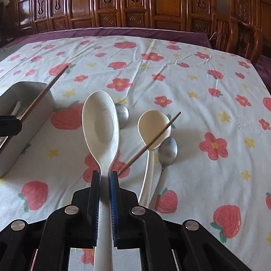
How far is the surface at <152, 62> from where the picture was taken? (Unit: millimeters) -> Around 457 mm.
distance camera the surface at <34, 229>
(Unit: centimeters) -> Around 6.2 cm.
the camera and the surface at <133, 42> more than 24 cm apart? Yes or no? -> Yes.
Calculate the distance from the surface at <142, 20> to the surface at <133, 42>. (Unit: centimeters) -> Around 70.3 cm.
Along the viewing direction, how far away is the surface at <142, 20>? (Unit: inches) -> Around 42.0 in.
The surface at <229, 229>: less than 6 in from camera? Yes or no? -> No.
